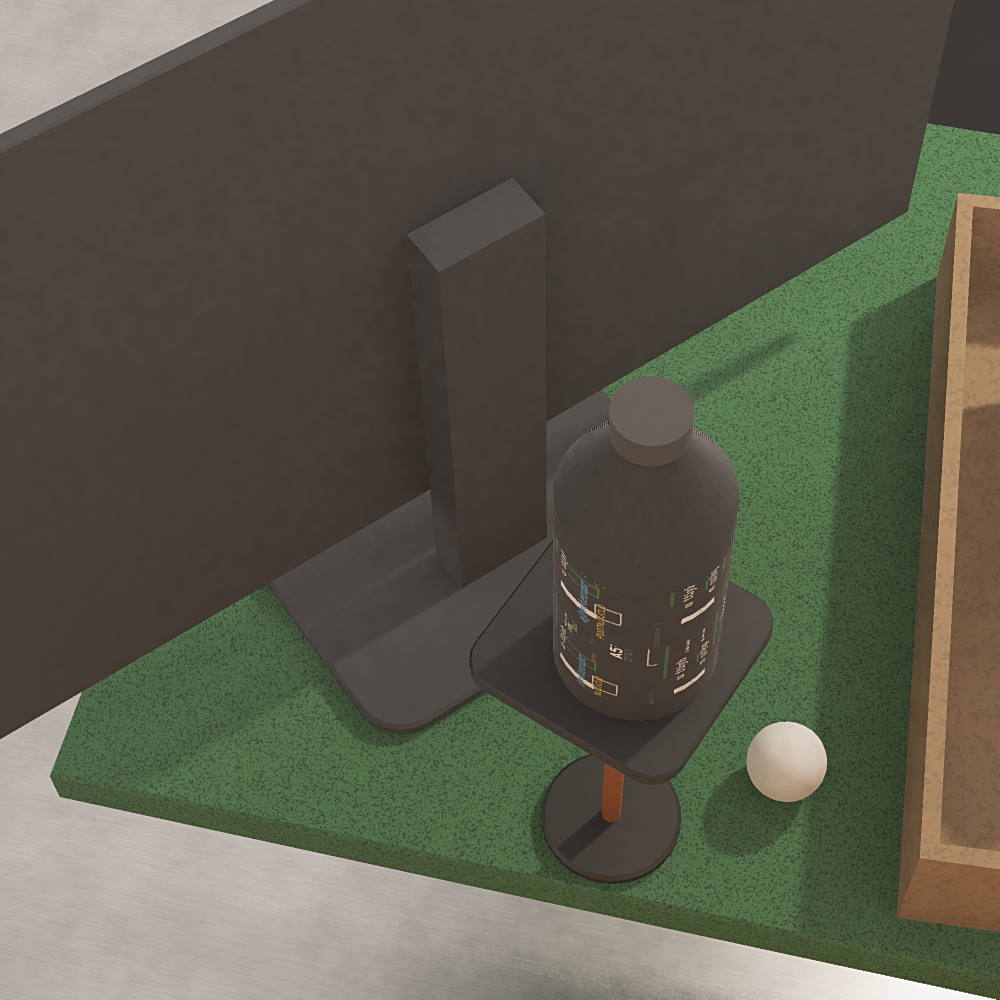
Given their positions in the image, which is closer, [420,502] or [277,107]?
[277,107]

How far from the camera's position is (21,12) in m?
2.477

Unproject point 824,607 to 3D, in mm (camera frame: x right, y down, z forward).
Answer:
(173, 57, 1114)

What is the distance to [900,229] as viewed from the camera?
1249 mm

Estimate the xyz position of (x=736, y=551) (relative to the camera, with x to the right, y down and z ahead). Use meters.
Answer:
(0.128, 0.028, 1.133)

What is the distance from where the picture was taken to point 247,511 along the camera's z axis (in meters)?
0.984

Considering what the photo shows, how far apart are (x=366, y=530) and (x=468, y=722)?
0.408ft

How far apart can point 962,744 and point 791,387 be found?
236mm

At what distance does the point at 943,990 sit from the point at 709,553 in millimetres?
1171

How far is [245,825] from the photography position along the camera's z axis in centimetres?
106.7

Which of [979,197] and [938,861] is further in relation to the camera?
[979,197]

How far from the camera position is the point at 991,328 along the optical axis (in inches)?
47.45

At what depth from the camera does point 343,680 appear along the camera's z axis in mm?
1086

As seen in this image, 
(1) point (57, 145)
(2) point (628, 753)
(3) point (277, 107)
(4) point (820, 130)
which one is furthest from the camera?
(4) point (820, 130)

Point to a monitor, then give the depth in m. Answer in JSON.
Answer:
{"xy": [381, 301], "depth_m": 0.923}

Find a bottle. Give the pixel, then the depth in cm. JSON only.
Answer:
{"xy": [642, 555], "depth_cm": 76.2}

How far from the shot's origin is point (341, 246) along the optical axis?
2.877 ft

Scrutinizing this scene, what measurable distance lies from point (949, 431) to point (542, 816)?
289mm

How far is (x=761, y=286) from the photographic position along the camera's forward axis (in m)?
1.124
